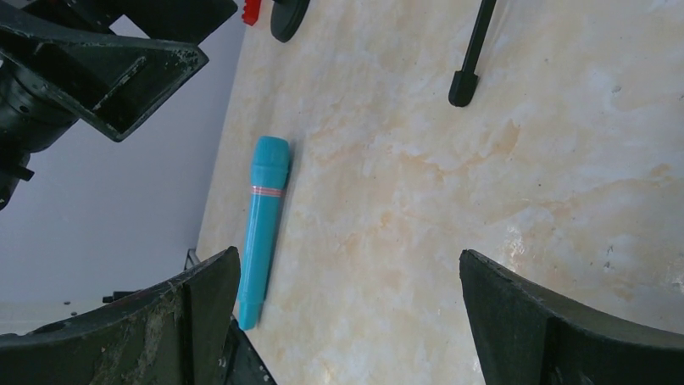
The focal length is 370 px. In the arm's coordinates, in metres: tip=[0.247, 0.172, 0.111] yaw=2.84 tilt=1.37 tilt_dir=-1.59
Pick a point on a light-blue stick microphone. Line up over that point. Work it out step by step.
Light-blue stick microphone: at (270, 160)
Going straight down, the gripper lands at: (495, 280)
Error right in the picture ≈ -0.251 m
Error up in the picture ≈ 0.167 m
Picture right, in the arm's axes = (cos(yaw), sin(yaw)) = (cos(2.84), sin(2.84)) = (-0.955, 0.297)
Picture up, in the arm's axes = (-sin(yaw), cos(yaw)) = (-0.297, -0.955)
Move = error right × picture right + error up × picture up = -0.251 × (-0.955, 0.297) + 0.167 × (-0.297, -0.955) = (0.190, -0.234) m
Target = tip + move = (0.247, 0.172) + (0.190, -0.234) = (0.437, -0.062) m
Distance to move = √(0.190² + (-0.234)²) = 0.301 m
Lined up before the move (within 0.02 m)? 0.301 ≥ 0.02, so no
